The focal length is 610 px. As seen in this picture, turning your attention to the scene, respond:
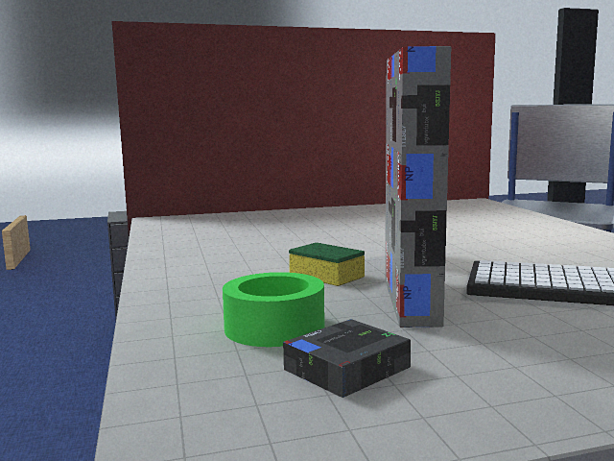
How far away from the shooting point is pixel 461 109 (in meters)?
1.507

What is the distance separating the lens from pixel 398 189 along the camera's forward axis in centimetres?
66.1

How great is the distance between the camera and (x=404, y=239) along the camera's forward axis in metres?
0.646

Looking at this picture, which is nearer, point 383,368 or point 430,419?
point 430,419

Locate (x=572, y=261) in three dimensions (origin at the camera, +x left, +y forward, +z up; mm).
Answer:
(-407, 923, -48)

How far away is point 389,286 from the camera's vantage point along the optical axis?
77.2 centimetres

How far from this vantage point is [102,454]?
17.26 inches

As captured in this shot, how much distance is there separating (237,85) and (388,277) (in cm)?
73.3

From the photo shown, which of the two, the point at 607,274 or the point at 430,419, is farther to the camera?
the point at 607,274

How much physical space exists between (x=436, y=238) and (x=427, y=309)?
0.260 ft

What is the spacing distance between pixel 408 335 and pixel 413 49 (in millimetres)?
293

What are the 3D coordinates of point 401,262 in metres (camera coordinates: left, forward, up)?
(-0.101, 0.651, -0.034)

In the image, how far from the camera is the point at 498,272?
81.1 cm

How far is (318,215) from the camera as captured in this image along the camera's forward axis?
1.357 metres

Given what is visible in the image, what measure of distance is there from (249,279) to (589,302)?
1.336 ft

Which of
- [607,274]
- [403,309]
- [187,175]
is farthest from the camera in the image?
[187,175]

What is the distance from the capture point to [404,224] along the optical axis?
0.642m

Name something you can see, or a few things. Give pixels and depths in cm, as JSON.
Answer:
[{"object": "keyboard", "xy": [598, 286], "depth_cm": 73.7}, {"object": "box", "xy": [416, 182], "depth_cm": 63.3}]
